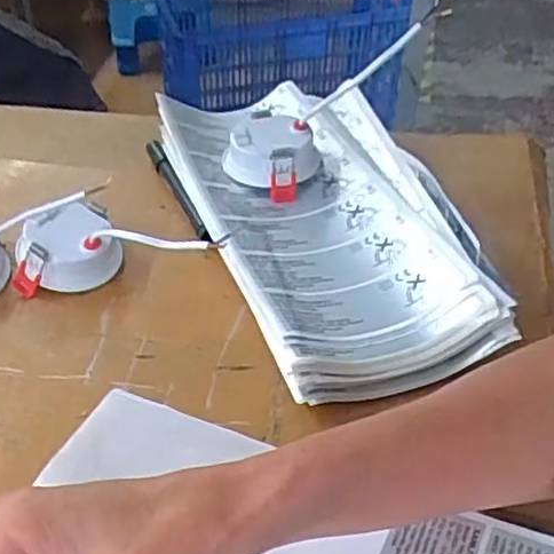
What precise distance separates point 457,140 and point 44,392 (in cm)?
40.2

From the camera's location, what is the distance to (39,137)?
2.065 feet

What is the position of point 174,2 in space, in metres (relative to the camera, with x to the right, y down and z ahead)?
(-0.353, -0.898, 2.529)

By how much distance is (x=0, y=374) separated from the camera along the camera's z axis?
1.352 feet

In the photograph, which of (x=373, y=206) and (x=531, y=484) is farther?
(x=373, y=206)

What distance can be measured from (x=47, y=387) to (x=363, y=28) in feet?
6.210

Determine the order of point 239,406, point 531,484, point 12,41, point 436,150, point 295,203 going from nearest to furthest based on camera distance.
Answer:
point 531,484, point 239,406, point 295,203, point 436,150, point 12,41

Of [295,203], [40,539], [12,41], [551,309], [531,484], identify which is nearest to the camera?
[40,539]

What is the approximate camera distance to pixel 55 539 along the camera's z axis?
0.696 feet

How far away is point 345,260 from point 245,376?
0.365 feet

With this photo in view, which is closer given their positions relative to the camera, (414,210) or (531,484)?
(531,484)

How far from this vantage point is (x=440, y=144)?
2.029 feet

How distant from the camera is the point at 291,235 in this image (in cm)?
50.1

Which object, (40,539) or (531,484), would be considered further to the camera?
(531,484)

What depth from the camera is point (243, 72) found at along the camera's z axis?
236.6cm

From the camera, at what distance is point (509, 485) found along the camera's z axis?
1.038 ft

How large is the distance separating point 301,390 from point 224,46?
1.987 meters

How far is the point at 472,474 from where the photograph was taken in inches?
11.84

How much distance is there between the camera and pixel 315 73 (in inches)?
95.61

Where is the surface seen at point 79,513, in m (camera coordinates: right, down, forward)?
(-0.064, 0.076, 0.217)

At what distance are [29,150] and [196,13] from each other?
2.147m

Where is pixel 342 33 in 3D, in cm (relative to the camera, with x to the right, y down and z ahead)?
(17.6, -67.7, 220.9)

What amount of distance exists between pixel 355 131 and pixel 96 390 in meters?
0.307
